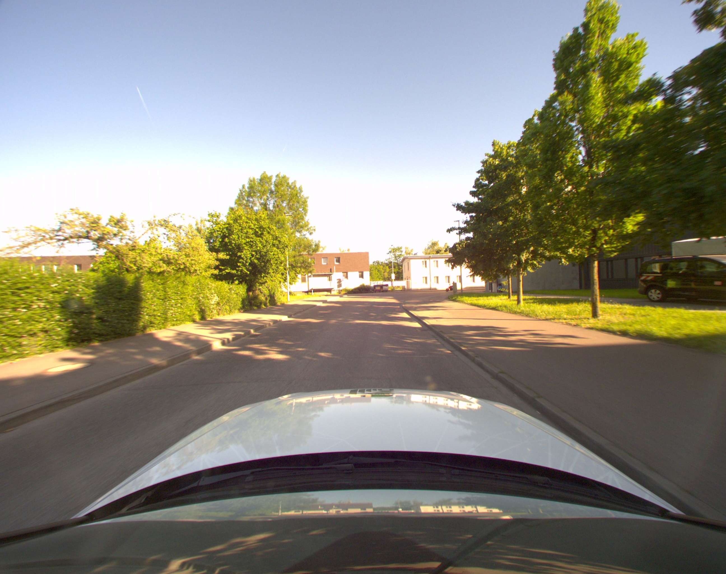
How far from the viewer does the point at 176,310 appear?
36.7 ft

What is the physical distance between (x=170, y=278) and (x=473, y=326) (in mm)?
11659

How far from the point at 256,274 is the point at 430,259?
38821mm

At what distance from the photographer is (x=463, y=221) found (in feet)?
49.2

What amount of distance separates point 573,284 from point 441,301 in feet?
53.1

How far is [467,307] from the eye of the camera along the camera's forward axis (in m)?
14.8

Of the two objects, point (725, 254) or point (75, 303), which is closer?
point (75, 303)

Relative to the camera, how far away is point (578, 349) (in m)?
5.41

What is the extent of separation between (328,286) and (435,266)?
20.8 m

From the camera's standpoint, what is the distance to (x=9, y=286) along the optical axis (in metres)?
5.96

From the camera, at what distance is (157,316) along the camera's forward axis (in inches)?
403

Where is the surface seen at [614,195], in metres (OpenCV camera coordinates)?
(4.17, -1.49, 4.59)

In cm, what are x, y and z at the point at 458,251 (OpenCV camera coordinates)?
(451, -168, 1360)

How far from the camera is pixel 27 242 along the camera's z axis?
24.4 feet

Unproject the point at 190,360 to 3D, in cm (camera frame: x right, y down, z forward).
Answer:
(-418, 174, 637)

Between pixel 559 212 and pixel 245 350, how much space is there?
32.5ft

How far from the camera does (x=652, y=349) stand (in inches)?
198

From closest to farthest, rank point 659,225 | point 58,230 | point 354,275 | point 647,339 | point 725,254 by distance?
point 659,225, point 647,339, point 58,230, point 725,254, point 354,275

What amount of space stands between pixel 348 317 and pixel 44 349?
936 cm

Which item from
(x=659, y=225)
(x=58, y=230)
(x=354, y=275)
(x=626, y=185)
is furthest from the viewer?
(x=354, y=275)

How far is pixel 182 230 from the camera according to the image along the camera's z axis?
38.5 ft

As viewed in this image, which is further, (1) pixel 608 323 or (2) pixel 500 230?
(2) pixel 500 230

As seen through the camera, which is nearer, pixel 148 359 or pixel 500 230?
pixel 148 359
